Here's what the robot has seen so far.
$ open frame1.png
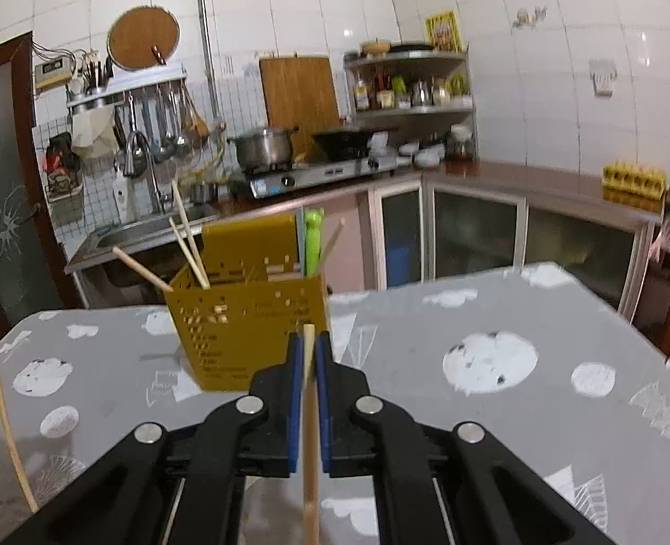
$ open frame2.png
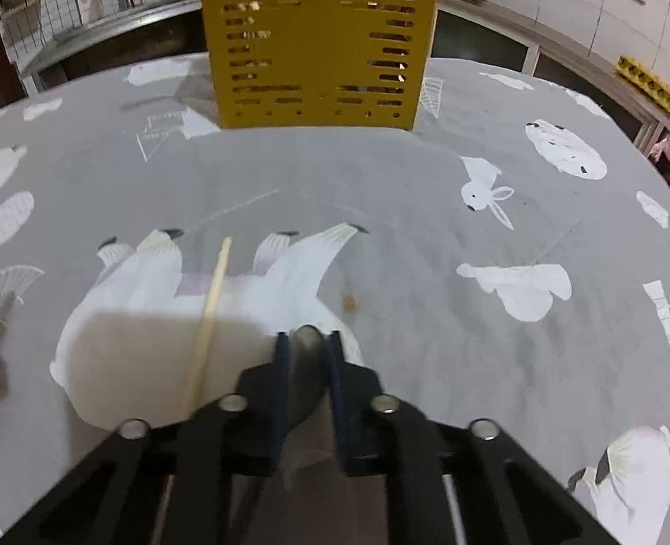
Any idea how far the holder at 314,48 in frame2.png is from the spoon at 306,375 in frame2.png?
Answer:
19.5 cm.
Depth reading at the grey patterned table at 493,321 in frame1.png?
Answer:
38.9 cm.
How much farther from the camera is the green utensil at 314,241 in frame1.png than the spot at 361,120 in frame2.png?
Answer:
10.6 cm.
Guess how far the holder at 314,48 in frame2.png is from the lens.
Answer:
18.1 cm.
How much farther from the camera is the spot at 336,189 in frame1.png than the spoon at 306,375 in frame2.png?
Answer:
115.4 cm.
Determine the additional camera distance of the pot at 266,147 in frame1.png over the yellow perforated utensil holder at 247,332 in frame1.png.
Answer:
95.2 cm.
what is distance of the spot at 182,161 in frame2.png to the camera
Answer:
19.7 cm.
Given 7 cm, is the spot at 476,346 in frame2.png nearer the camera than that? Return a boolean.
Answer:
False
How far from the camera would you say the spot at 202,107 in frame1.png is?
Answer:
138.0 cm.
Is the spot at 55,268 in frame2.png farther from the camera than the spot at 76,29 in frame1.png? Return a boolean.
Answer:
False
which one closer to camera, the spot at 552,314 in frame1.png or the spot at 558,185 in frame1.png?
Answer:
The spot at 552,314 in frame1.png.
